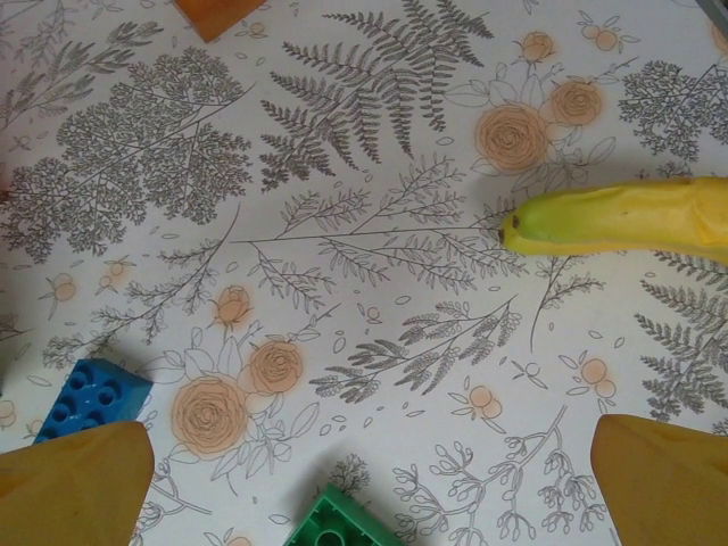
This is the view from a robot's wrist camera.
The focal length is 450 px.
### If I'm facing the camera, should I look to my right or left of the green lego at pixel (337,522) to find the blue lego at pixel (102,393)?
right

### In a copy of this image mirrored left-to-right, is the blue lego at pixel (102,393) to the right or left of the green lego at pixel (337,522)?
right

